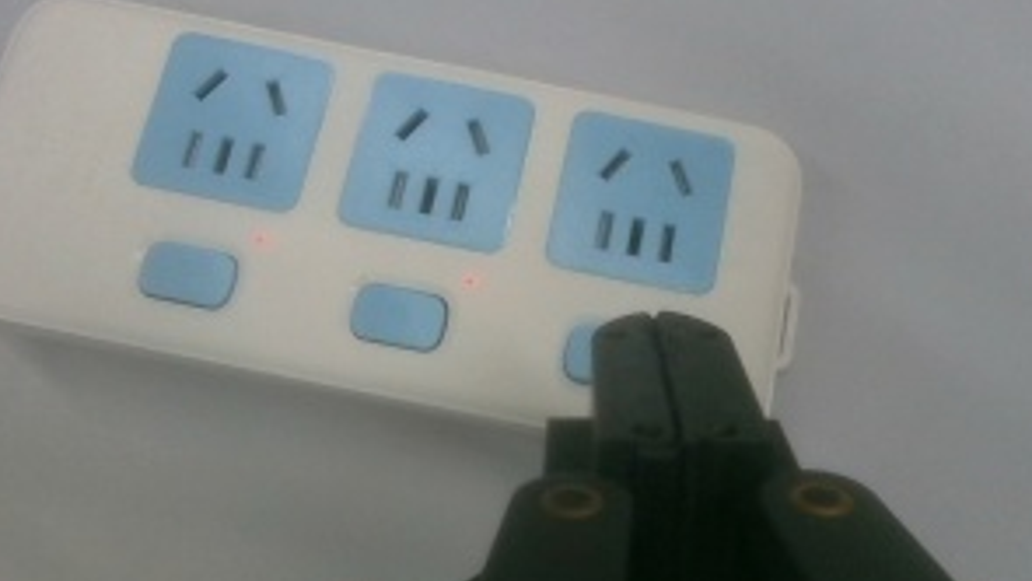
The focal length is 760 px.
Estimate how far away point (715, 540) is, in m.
0.082
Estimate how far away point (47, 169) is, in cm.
14.9
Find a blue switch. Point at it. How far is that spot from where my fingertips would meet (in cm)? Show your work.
Where the fingertips would meet: at (646, 369), depth: about 11.2 cm
Blue switch: at (187, 274), depth: about 14.6 cm
Forward = object depth - fingertip depth = 14.6 - 11.2 = 3.4 cm
Right of the fingertips: about -8.6 cm
Down from the fingertips: about -1.6 cm
Straight-line distance = sqrt(forward^2 + right^2 + down^2) = sqrt(3.4^2 + (-8.6)^2 + (-1.6)^2) = 9.4 cm
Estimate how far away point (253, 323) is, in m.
0.146
